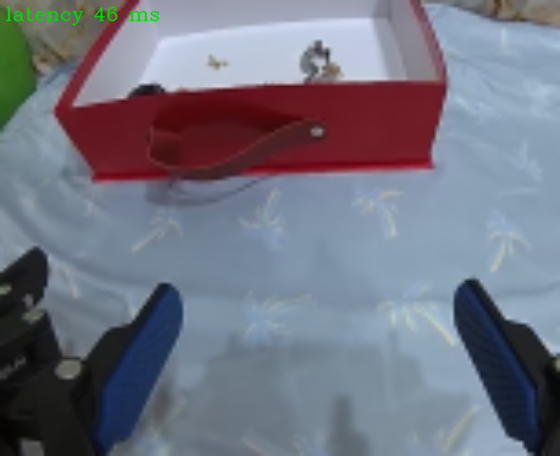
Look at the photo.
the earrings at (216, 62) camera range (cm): 42
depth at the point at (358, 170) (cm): 32
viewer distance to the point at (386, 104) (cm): 26
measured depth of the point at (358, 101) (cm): 25
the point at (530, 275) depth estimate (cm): 22
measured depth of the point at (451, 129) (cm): 33
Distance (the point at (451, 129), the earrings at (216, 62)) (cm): 27
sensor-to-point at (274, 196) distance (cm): 31
